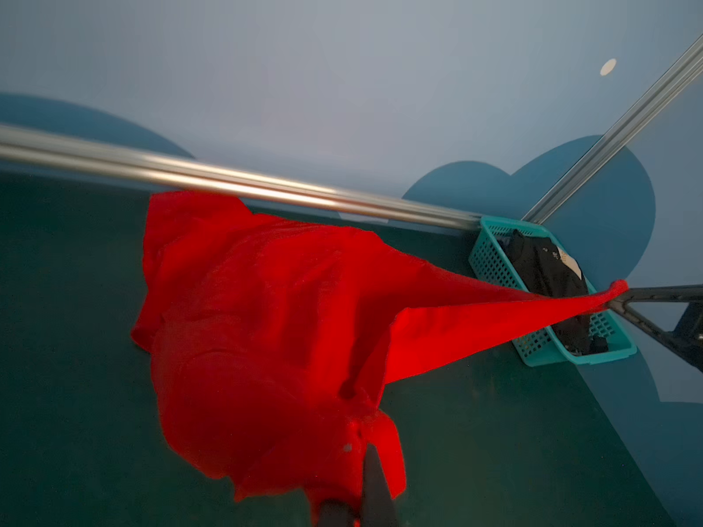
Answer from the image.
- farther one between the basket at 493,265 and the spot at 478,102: the basket at 493,265
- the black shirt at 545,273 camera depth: 62 centimeters
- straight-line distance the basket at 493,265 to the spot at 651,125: 39 centimeters
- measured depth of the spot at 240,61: 40 centimeters
